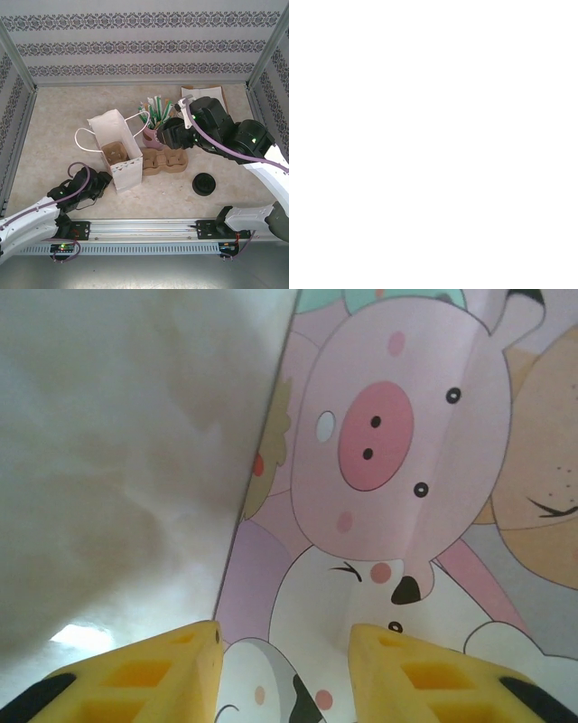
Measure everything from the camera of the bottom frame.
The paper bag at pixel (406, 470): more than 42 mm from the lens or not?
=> yes
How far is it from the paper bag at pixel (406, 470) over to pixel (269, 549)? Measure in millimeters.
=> Best guess: 48 mm.
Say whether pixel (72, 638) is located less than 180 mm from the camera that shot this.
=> yes
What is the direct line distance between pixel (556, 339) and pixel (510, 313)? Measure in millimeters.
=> Looks like 11 mm.
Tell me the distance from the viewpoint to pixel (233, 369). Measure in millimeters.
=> Looks like 103 mm.
